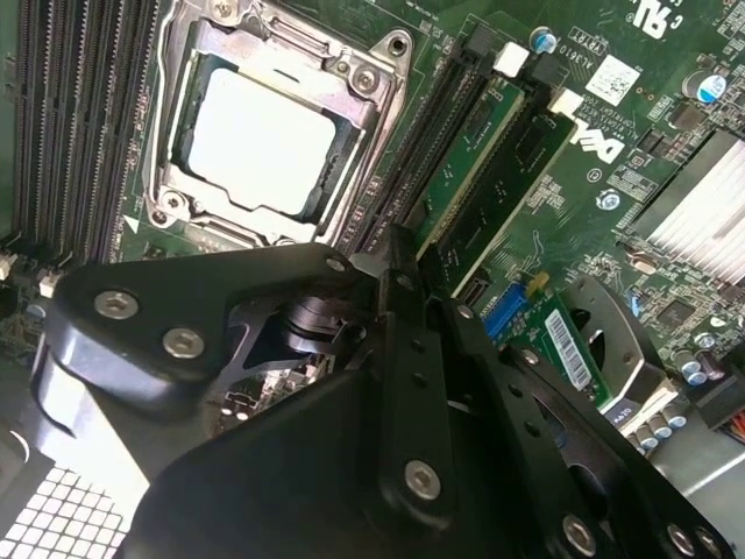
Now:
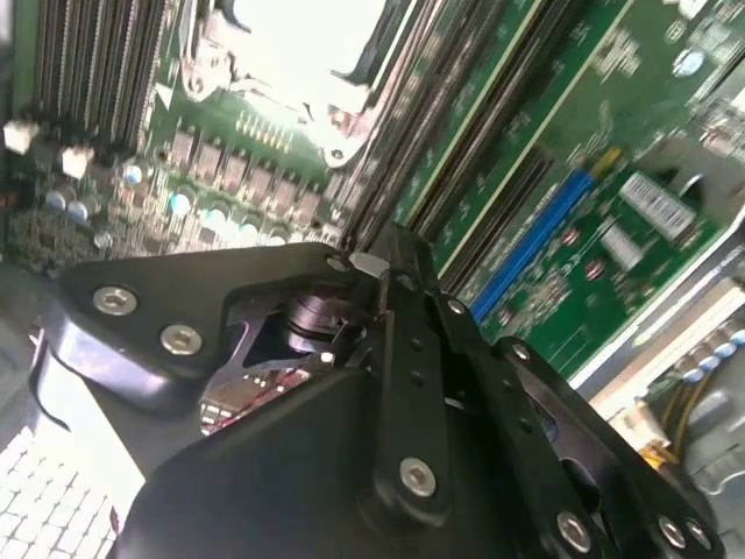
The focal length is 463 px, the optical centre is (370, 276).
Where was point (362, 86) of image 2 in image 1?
[309, 224]
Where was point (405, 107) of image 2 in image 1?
[352, 235]
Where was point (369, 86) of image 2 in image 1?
[316, 222]
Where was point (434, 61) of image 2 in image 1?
[376, 199]
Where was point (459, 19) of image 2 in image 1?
[396, 165]
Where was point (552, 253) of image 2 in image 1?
hidden
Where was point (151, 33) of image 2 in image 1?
[117, 175]
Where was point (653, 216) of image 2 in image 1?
[565, 361]
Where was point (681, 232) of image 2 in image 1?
[584, 387]
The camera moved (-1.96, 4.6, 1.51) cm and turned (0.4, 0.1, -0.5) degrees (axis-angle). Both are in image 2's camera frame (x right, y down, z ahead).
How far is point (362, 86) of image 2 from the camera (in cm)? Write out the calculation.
Same point in image 1: (309, 224)
Lens distortion: small
With the camera's turn undone = (309, 224) rotated by (-0.4, -0.1, 0.5) degrees = (309, 227)
Disparity in y = 227 - 86 = 141 px
Pixels from centre = 227 - 276 = -49 px
Depth = (focal length × move down - pixels from centre × move ahead) / disparity = (463 × 4.6 - (-49) × 1.51) / 141 = (2129.8 - (-73.99)) / 141 = 2203.79 / 141 = 15.6 cm
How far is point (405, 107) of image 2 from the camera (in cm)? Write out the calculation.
Same point in image 1: (352, 235)
Lens distortion: small
With the camera's turn undone = (352, 235) rotated by (-0.4, -0.1, 0.5) degrees = (352, 238)
Disparity in y = 238 - 107 = 131 px
Pixels from centre = 238 - 276 = -38 px
Depth = (focal length × move down - pixels from centre × move ahead) / disparity = (463 × 4.6 - (-38) × 1.51) / 131 = (2129.8 - (-57.38)) / 131 = 2187.18 / 131 = 16.7 cm
